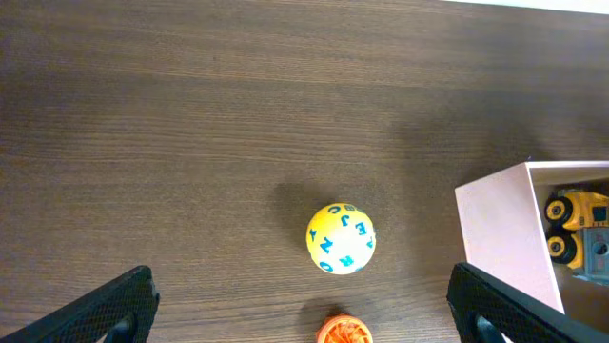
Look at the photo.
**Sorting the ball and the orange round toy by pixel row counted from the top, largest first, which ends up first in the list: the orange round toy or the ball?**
the orange round toy

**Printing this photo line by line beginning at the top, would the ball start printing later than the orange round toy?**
no

